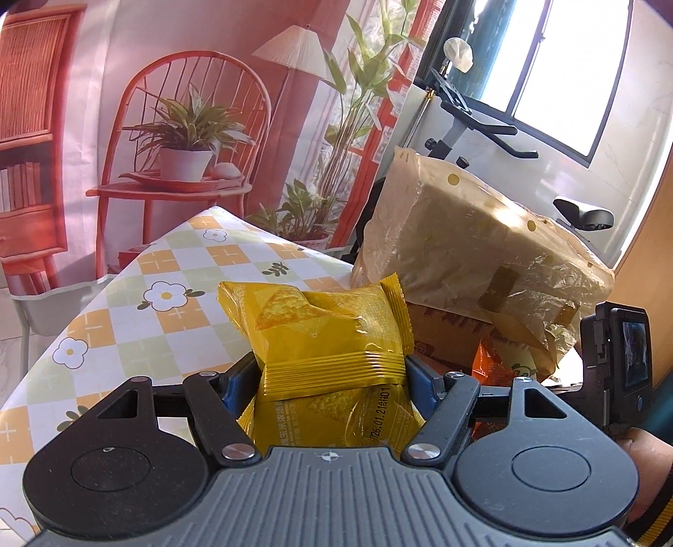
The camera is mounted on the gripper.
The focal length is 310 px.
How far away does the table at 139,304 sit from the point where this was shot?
31.3 cm
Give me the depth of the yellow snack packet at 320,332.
12.5 cm
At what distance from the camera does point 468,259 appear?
27.9 cm
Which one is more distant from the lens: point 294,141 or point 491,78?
Point 491,78
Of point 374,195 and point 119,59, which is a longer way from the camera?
Point 374,195
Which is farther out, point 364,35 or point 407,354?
Point 364,35
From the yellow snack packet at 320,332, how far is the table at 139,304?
28.6 cm
